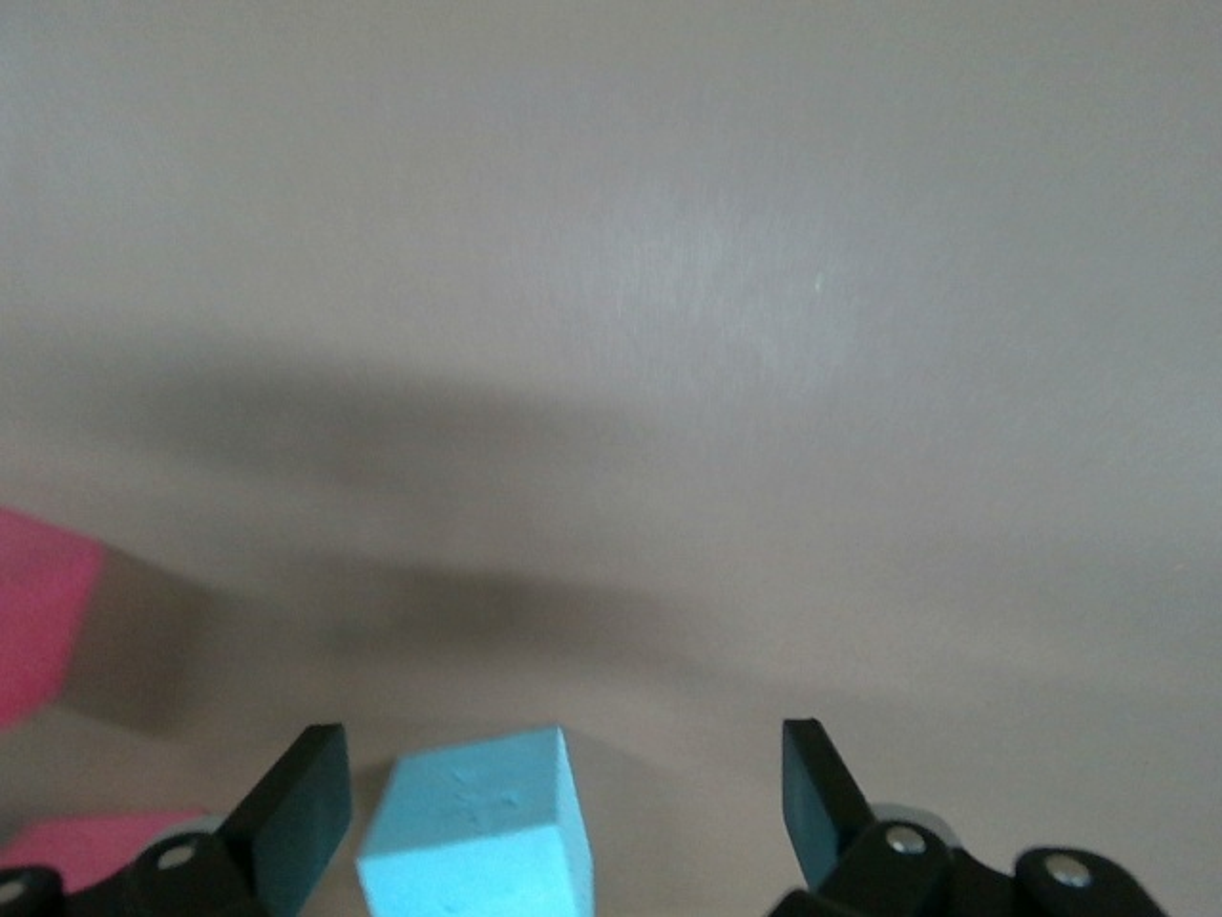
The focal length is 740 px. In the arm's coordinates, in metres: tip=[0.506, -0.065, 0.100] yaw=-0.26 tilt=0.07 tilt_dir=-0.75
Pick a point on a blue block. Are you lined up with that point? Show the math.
Blue block: at (476, 830)
Where the gripper would land: (566, 584)
Offset right in the image ≈ -0.028 m
Offset up in the image ≈ -0.059 m
Image right, in the arm's axes = (cos(yaw), sin(yaw)) = (cos(-0.26), sin(-0.26)) = (0.966, -0.257)
Image up, in the arm's axes = (-sin(yaw), cos(yaw)) = (0.257, 0.966)
Move = offset right × image right + offset up × image up = -0.028 × (0.966, -0.257) + (-0.059) × (0.257, 0.966) = (-0.042, -0.050) m
Target = tip + move = (0.506, -0.065) + (-0.042, -0.050) = (0.464, -0.115) m
Distance to move = √((-0.042)² + (-0.050)²) = 0.065 m
Lined up (within 0.02 m)? 0.065 ≥ 0.02, so no
